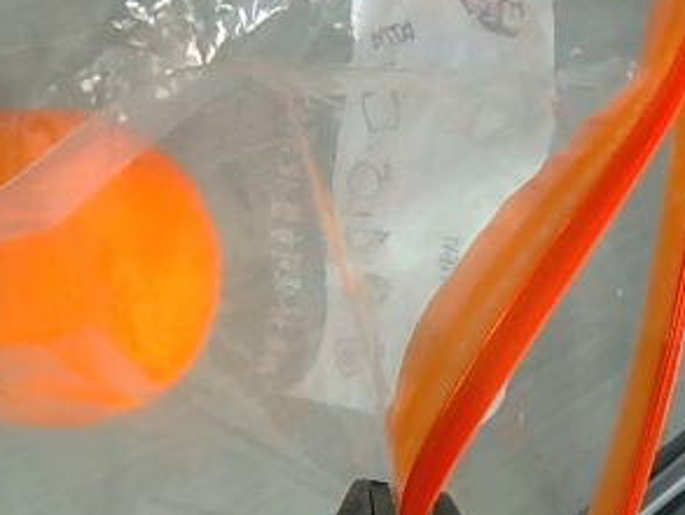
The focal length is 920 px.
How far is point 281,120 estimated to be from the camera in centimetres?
36.0

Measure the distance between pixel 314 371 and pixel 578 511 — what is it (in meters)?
0.26

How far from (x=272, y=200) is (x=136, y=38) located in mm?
78

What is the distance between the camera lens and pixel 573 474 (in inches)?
21.56

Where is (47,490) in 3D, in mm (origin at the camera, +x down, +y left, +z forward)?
(82, 103, 323)

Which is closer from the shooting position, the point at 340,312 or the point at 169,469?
the point at 169,469

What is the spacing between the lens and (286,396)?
38.5 centimetres

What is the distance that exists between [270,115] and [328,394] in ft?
0.39

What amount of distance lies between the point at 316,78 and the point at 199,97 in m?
0.05

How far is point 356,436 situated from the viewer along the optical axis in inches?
16.35

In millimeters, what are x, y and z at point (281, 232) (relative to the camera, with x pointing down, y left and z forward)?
(-9, 23, 368)

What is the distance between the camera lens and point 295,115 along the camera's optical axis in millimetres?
363

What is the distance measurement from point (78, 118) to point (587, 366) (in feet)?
1.12

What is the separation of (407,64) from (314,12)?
0.163 feet

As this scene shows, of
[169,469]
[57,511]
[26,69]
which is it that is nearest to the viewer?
[26,69]

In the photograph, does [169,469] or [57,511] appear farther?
[169,469]

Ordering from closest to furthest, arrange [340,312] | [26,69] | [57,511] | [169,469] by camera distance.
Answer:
[26,69]
[57,511]
[169,469]
[340,312]

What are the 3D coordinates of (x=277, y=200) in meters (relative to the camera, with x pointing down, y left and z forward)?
(-0.021, 0.025, 0.365)

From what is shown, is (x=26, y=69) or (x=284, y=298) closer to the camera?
(x=26, y=69)

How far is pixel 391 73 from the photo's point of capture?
1.266 feet

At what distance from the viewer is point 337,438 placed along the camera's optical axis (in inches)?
16.08

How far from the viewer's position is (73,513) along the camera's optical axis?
0.33 meters

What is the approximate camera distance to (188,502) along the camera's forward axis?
0.36m
